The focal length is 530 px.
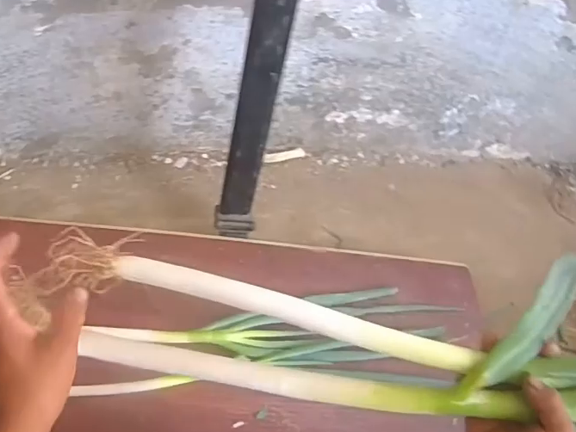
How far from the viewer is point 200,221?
3.375 feet

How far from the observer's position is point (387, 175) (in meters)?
1.294

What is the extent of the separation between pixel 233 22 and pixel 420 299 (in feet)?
1.974

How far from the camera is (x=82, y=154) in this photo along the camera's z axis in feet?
3.580

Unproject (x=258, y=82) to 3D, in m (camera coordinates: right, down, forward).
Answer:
(-0.039, -0.191, 0.744)

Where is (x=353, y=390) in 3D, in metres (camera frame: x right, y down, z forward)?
(0.049, 0.122, 0.362)

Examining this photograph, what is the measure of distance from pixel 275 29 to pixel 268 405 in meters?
0.521

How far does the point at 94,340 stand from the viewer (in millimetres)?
403

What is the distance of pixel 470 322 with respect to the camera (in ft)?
3.039

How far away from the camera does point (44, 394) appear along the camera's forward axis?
12.01 inches

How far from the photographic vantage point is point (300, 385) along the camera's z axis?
36.5cm

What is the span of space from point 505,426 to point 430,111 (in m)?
0.969

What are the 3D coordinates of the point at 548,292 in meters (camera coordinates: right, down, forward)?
(0.212, 0.057, 0.387)

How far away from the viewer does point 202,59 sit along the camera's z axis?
0.987 metres

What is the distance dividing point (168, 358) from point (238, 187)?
526mm

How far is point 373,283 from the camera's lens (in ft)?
2.982
